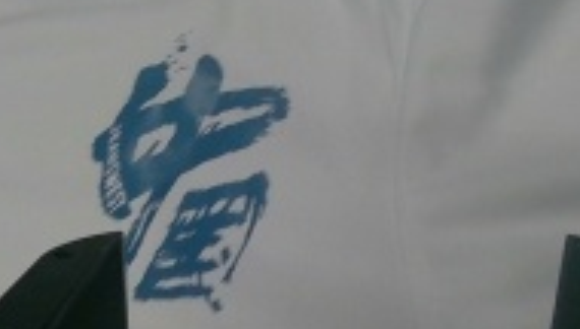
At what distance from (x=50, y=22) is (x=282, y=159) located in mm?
119

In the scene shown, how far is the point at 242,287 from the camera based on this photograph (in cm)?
15.1

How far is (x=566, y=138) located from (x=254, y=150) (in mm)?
73

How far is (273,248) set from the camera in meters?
0.153

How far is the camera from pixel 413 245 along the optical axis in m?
0.140

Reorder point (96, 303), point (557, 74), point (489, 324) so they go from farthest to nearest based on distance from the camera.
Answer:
point (557, 74)
point (489, 324)
point (96, 303)

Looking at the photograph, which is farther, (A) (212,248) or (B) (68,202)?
(B) (68,202)

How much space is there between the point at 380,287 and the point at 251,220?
0.122ft

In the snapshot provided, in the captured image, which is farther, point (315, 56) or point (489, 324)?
point (315, 56)

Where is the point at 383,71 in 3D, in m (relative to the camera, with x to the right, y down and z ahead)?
(0.023, -0.022, 0.166)

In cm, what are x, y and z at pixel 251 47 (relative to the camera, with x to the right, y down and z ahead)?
(-1.1, -3.2, 18.9)

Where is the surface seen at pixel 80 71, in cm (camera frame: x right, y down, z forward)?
(-6.7, -3.0, 21.6)

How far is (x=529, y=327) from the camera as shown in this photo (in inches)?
4.82

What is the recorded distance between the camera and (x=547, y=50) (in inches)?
5.94

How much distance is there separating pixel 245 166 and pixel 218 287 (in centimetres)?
3.3

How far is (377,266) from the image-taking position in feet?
0.462

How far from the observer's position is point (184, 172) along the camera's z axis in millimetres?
176

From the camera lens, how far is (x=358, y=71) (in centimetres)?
16.9

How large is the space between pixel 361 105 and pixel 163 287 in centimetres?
6.6

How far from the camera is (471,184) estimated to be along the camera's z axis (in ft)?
0.465

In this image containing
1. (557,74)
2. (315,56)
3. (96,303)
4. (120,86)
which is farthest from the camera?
(120,86)

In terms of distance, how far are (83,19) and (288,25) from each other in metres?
0.082
